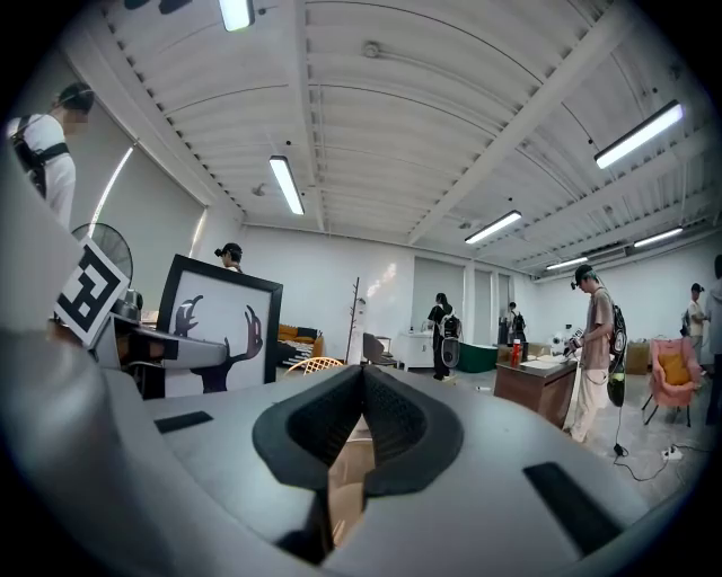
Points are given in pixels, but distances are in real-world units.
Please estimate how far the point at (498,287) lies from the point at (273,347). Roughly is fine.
approx. 5.4 metres
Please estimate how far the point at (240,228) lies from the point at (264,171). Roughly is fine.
approx. 2.0 metres
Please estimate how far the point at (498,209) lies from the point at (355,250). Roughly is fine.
approx. 2.8 metres
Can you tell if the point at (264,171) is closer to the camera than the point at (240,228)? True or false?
true
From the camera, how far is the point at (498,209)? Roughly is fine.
approx. 2.2 metres
